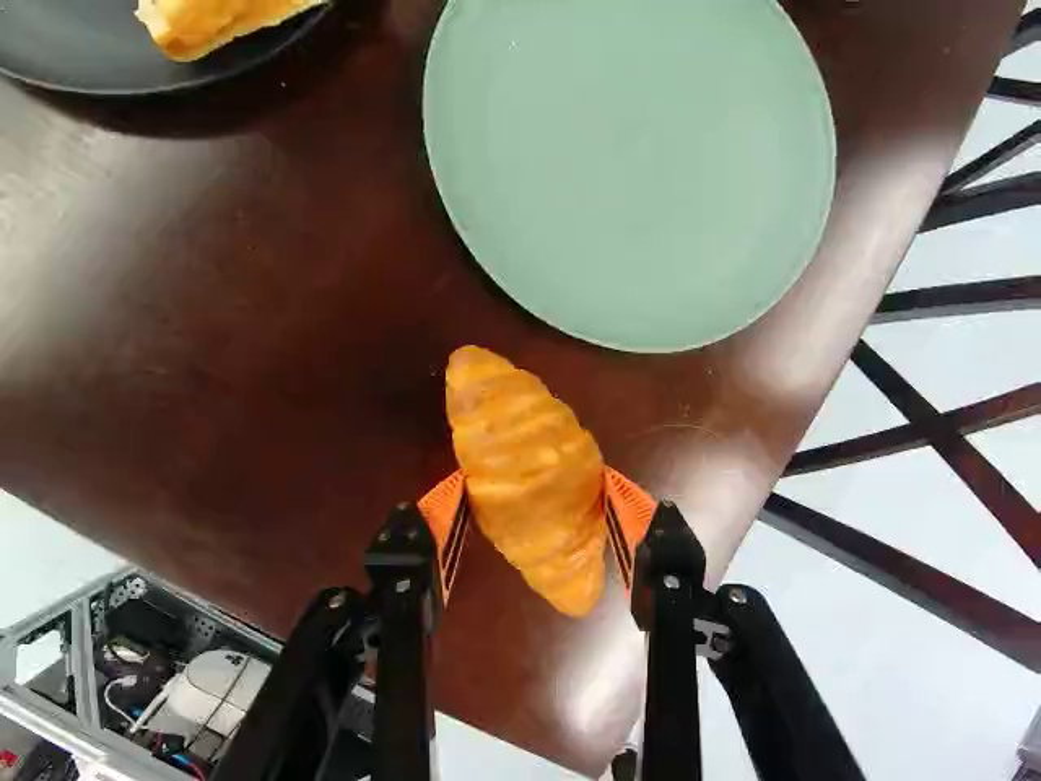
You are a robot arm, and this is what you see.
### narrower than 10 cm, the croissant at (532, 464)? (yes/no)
yes

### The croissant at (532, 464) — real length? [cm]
13.0

